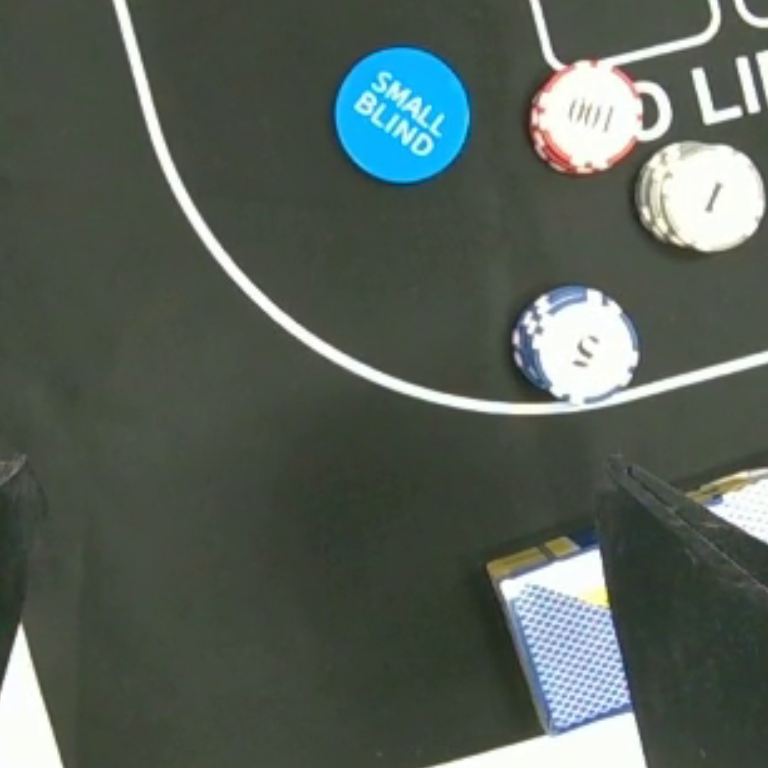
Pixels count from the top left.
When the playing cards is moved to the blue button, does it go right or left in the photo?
left
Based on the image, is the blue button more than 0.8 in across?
yes
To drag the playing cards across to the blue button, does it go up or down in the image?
up
